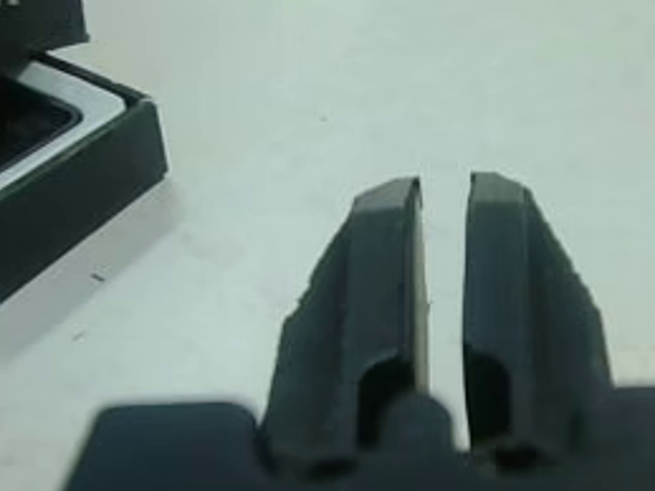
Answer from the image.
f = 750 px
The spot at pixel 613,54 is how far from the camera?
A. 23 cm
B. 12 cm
A
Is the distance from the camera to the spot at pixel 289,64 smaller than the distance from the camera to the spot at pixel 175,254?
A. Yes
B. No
B
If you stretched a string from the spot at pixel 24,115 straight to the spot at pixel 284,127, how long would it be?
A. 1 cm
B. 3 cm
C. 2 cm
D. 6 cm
D
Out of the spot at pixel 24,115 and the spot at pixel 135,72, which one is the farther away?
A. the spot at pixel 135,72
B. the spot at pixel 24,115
A
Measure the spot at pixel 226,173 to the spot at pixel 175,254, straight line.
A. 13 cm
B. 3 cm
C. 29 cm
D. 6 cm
B
